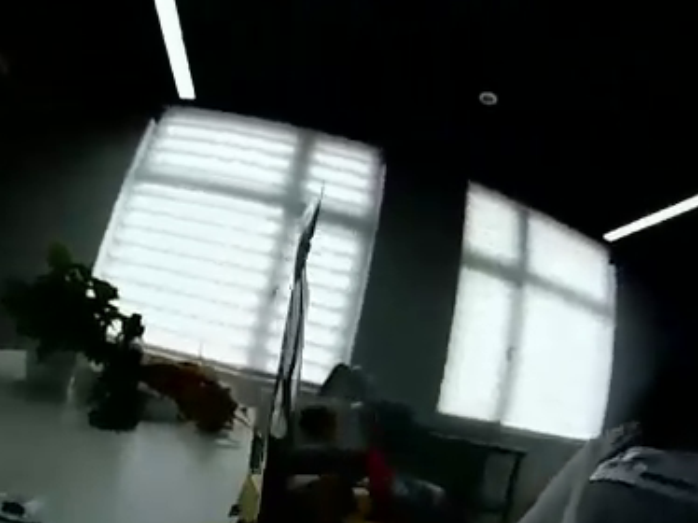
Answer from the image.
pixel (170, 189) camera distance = 95.6 in
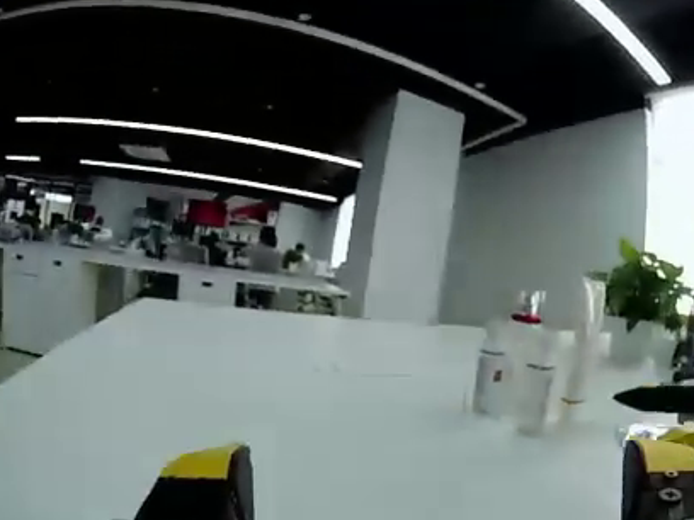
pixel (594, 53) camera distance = 74.0 in
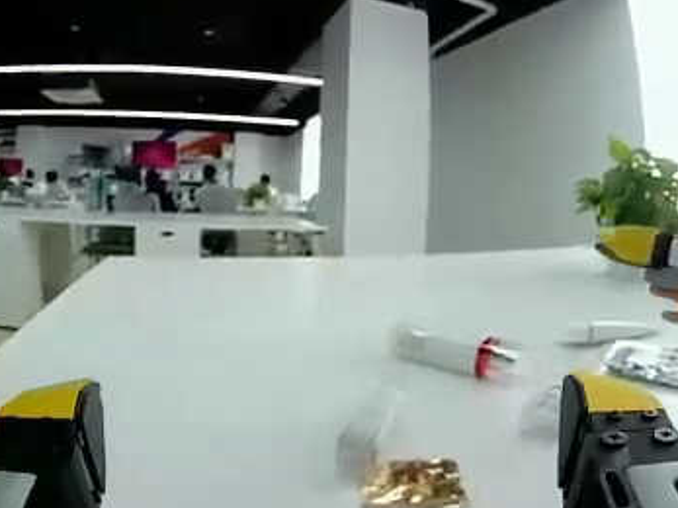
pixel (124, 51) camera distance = 151.4 in
